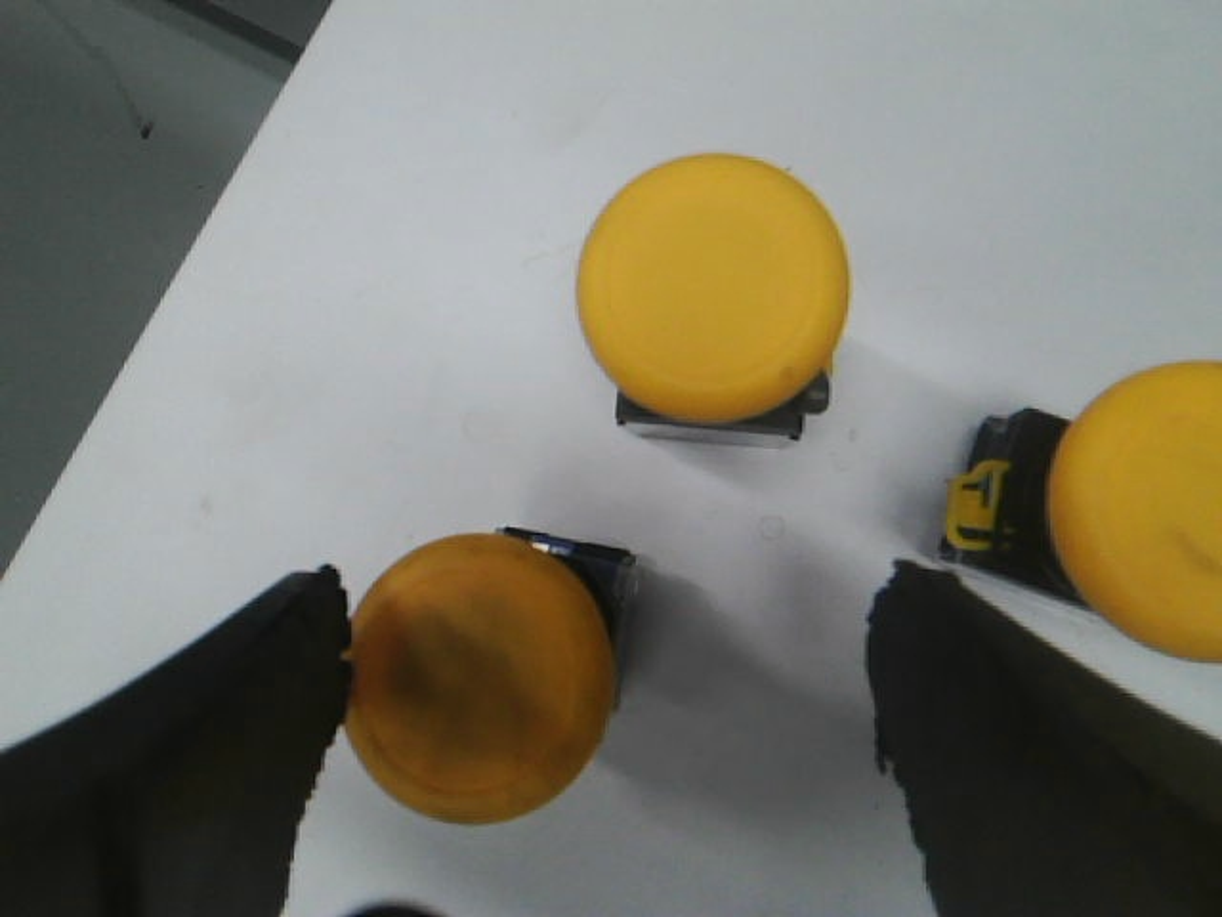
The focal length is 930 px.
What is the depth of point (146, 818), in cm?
7.5
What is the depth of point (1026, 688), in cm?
8.9
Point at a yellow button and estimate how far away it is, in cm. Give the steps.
Location: (715, 266)
Edges: (579, 288), (848, 288)
Size in the image = 848 - 579 = 269 px
Real size: about 3.8 cm
Distance from the camera = focal length * real size / size in the image = 930 * 3.8 / 269 = 13.1 cm
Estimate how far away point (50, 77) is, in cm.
110.8
